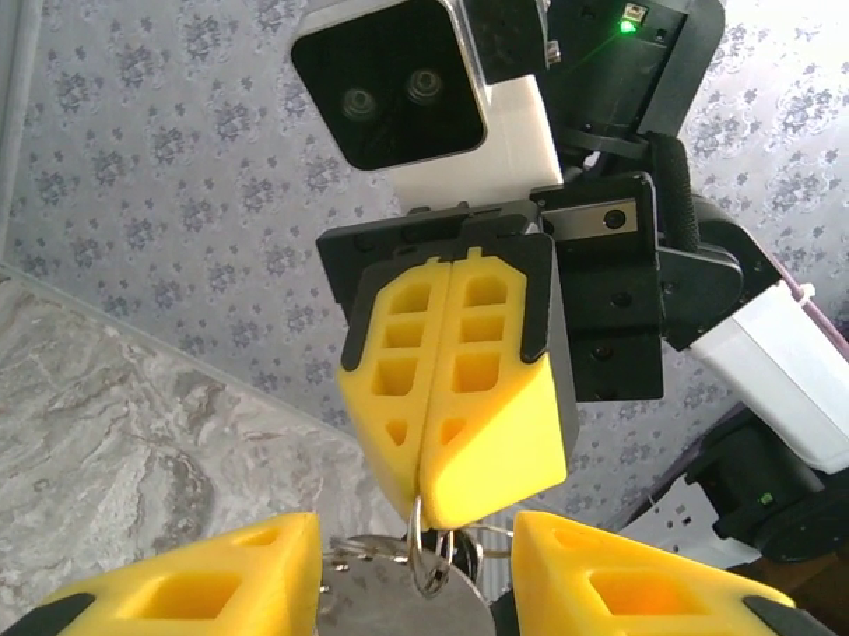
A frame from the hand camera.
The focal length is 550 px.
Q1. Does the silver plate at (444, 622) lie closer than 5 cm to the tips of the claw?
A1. yep

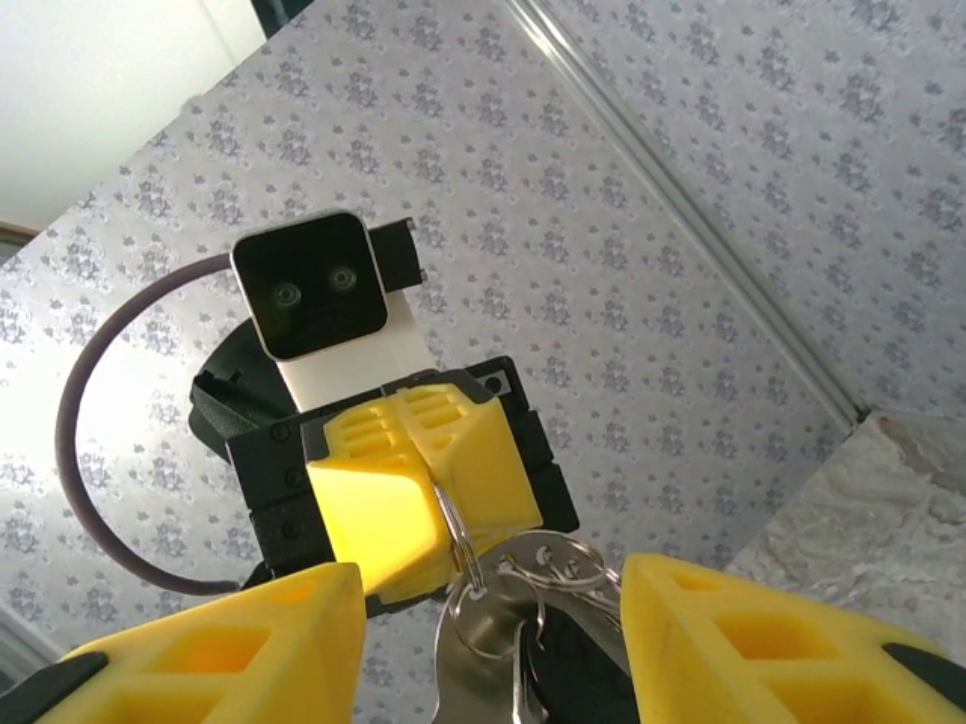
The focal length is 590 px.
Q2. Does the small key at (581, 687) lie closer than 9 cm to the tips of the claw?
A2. yep

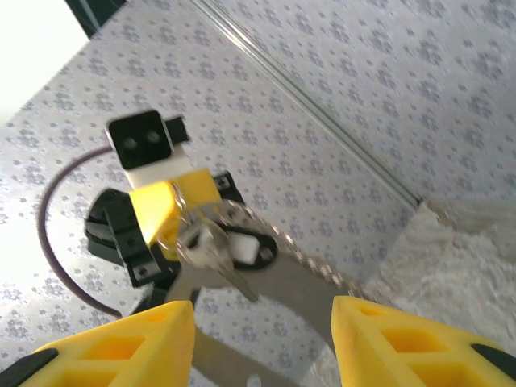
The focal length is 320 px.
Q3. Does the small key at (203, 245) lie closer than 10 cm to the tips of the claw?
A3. yep

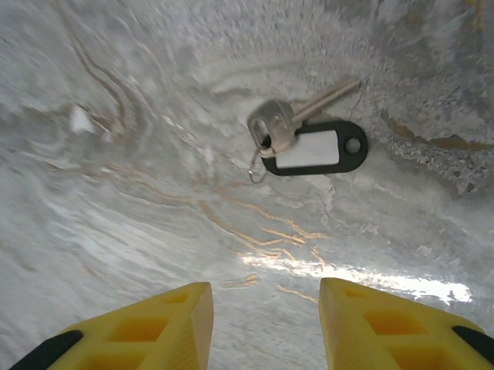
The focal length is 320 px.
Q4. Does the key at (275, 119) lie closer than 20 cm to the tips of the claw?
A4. yep

